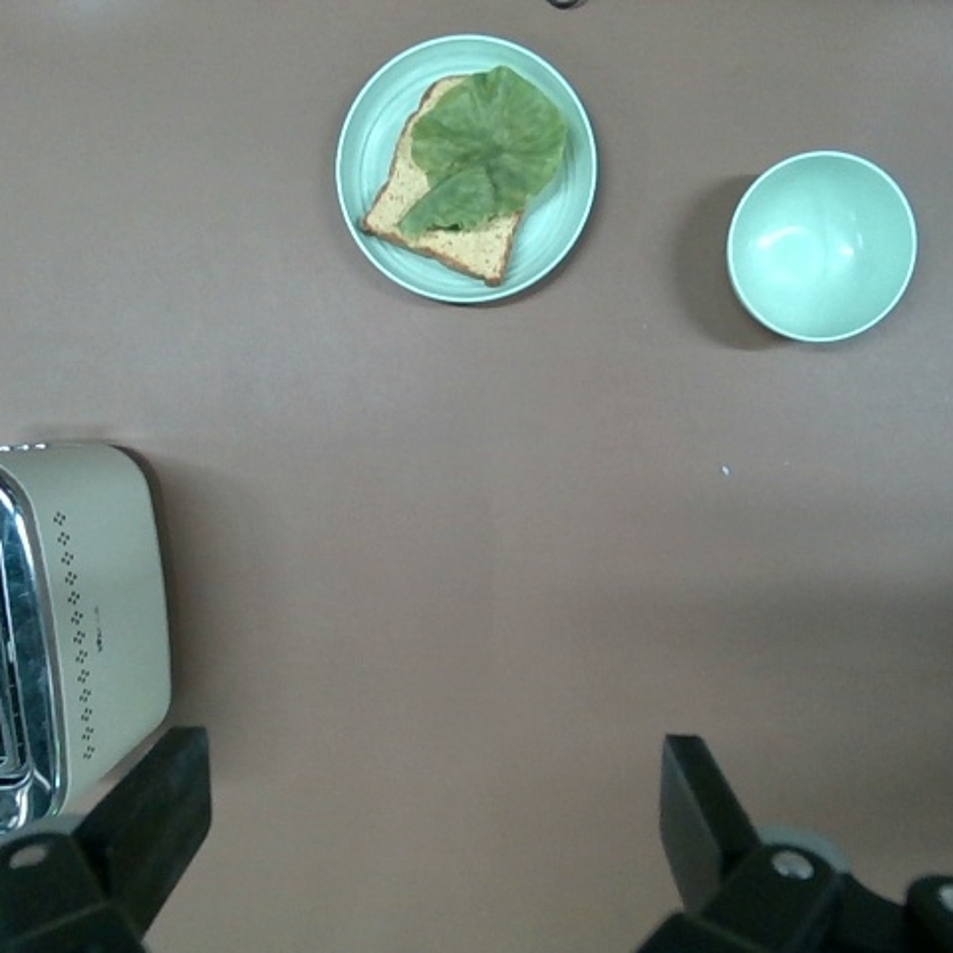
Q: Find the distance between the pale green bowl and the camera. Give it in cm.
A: 59.1 cm
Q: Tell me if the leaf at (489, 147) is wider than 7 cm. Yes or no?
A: Yes
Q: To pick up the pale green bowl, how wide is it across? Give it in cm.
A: 13.5 cm
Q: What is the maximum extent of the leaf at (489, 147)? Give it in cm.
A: 14.7 cm
